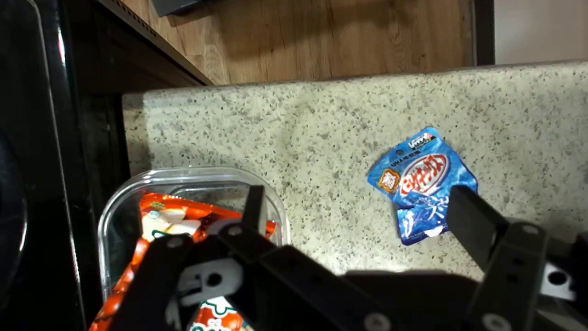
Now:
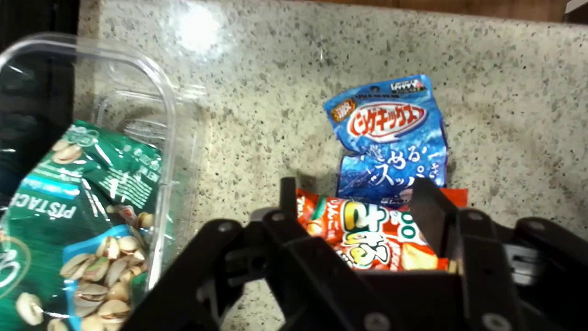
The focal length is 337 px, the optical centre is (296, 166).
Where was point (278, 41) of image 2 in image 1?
[318, 117]
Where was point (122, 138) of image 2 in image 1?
hidden
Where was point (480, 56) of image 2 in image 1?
[477, 100]
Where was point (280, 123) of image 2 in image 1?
[334, 185]
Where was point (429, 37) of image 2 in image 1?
[438, 93]
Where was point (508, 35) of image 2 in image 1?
[494, 81]
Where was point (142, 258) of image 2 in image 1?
out of view
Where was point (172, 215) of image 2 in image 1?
hidden
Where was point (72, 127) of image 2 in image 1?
hidden
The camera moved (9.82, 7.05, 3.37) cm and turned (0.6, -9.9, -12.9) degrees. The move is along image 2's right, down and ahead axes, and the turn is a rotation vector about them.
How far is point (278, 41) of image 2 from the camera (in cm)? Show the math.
Match in image 1: (318, 117)
Lens distortion: small
With the camera's turn undone = (318, 117) rotated by (-0.6, 9.9, 12.9) degrees = (388, 132)
Shift in x = 388 − 278 = 110 px
Pixels from centre = 388 − 296 = 92 px
Depth = (focal length × move right − pixels from centre × move ahead) ÷ shift = (337 × 9.82 − 92 × 3.37) ÷ 110 = (3309.34 − 310.04) ÷ 110 = 2999.3 ÷ 110 = 27.3 cm
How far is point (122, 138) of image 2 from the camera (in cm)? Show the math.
Match in image 1: hidden, so can't triangulate
Estimated depth ≈ 24.6 cm
